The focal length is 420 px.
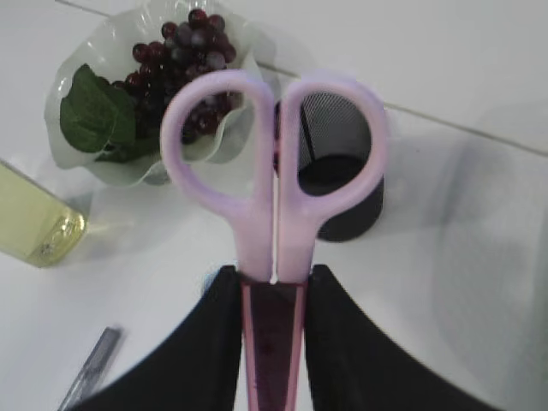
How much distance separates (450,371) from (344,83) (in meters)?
0.266

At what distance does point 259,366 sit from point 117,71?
0.421m

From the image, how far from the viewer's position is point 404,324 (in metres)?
0.308

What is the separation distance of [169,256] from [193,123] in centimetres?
12.6

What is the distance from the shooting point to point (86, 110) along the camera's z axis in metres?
0.371

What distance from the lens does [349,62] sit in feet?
1.411

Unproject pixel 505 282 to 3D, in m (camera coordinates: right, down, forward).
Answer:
(0.167, 0.067, 0.307)

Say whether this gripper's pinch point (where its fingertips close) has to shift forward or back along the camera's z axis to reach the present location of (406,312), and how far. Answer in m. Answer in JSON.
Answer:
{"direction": "forward", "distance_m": 0.190}

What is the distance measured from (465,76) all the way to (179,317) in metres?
0.333

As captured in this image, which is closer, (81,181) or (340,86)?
(340,86)

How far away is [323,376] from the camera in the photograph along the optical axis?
92 mm

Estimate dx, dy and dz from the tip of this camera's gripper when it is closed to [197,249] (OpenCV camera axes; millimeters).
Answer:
(-68, 27, 252)

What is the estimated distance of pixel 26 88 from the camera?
0.524m

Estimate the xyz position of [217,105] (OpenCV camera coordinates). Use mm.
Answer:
(-54, -80, 396)

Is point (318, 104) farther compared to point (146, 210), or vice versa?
point (146, 210)

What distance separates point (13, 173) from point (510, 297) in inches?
15.17

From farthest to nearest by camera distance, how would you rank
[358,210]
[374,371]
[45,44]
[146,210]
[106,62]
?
[45,44], [106,62], [146,210], [358,210], [374,371]

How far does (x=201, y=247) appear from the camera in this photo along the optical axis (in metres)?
0.373

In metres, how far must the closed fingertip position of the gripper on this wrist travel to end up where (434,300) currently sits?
0.231

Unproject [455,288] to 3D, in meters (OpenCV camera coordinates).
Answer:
(0.133, 0.073, 0.312)

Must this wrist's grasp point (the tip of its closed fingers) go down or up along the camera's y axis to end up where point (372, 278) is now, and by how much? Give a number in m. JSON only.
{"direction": "down", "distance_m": 0.044}

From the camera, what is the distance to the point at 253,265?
10.8cm

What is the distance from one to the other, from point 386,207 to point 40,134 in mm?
391

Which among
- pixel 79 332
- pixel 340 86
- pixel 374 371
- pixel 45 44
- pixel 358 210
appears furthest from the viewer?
pixel 45 44

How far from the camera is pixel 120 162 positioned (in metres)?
0.399

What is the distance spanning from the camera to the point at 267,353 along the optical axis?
11.9 cm

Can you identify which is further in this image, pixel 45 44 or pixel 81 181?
pixel 45 44
